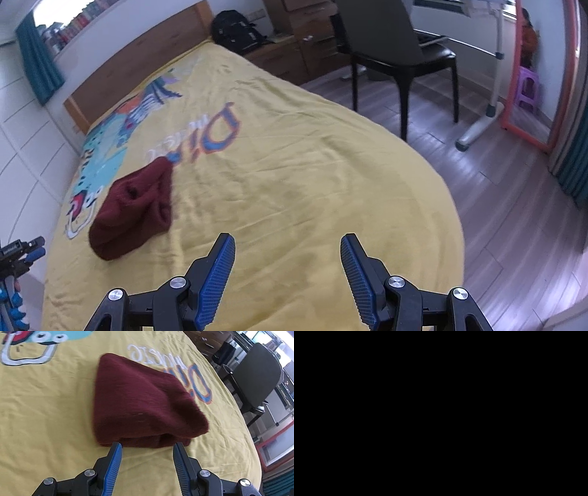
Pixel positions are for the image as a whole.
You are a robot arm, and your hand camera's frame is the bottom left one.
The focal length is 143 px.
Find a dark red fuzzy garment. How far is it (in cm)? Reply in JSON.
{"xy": [142, 400], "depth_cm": 28.9}
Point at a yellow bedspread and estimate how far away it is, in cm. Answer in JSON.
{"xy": [29, 403], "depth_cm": 25.6}
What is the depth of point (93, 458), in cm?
26.2
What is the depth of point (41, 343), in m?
0.367
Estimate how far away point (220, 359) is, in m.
1.598
